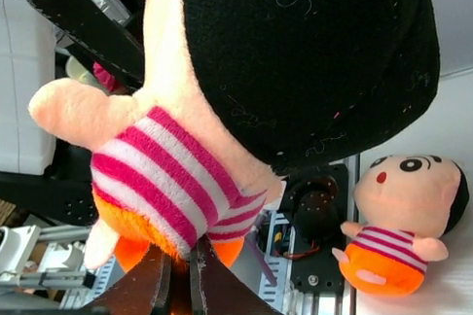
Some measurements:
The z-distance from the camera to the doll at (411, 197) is 39.7 cm.
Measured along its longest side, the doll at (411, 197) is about 15.8 cm.
